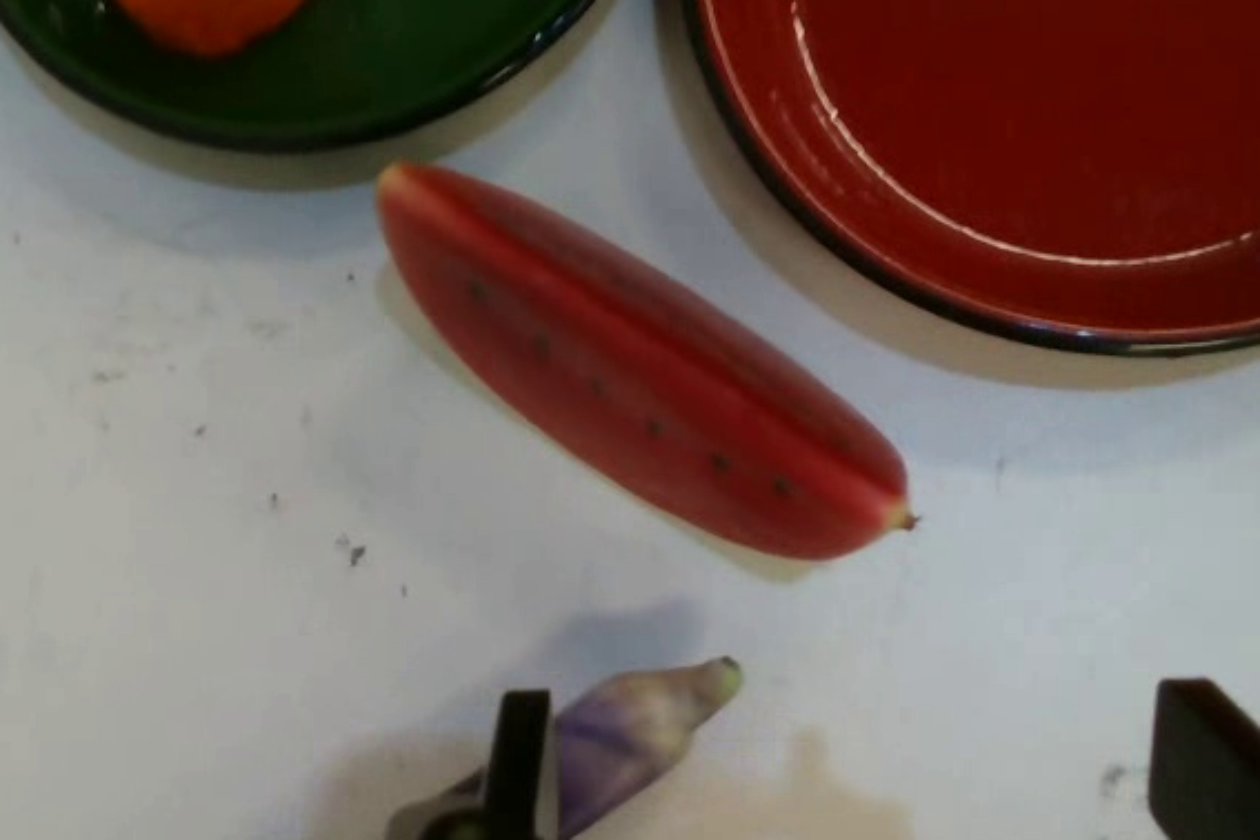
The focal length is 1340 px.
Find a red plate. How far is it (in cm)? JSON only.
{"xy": [821, 163], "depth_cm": 37.5}
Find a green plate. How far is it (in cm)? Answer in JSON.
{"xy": [354, 81], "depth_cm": 40.4}
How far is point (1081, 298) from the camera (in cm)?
36.4
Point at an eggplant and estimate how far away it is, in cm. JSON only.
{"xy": [634, 730], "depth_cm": 35.1}
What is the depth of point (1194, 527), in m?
0.37
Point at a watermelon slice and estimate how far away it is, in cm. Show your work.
Location: (643, 372)
Endpoints: (378, 197), (876, 539)
Size in the image = √((876 − 378)² + (539 − 197)²) = 604 px
Physical size ≈ 14.6 cm
Depth = focal length × physical size ÷ size in the image = 1340 × 14.6 ÷ 604 = 32.4 cm
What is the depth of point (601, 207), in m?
0.40
